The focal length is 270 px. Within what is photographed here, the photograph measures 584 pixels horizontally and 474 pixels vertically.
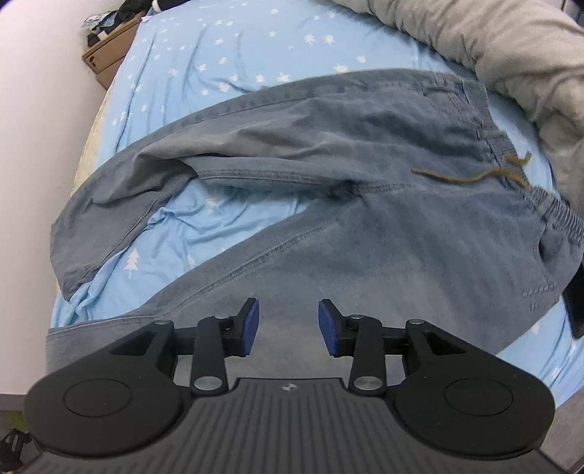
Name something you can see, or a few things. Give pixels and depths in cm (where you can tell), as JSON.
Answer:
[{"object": "grey-beige duvet", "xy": [493, 40]}, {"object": "blue star-print bed sheet", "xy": [219, 47], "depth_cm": 53.5}, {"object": "brown drawstring", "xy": [475, 179], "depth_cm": 27.7}]

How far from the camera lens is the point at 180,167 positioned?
38.4 cm

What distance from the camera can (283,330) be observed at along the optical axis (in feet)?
0.925

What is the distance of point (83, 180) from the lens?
1.605 ft

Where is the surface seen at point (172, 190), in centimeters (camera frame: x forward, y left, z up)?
(38.3, 18.1, 7.1)

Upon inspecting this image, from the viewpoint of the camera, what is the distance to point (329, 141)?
332 millimetres

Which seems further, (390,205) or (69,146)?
(69,146)

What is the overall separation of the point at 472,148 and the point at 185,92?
0.545m

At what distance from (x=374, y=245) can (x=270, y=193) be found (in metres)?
0.150

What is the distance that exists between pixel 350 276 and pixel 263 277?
0.098 metres

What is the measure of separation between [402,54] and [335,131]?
269 mm

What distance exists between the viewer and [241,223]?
34.4 cm

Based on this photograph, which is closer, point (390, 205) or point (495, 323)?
point (495, 323)

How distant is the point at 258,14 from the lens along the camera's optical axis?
57.7cm

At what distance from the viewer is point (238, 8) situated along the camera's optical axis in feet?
2.047

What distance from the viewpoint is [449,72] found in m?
0.372

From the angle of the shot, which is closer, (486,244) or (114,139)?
(486,244)

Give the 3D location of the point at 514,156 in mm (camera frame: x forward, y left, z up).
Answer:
(271, -314, 114)
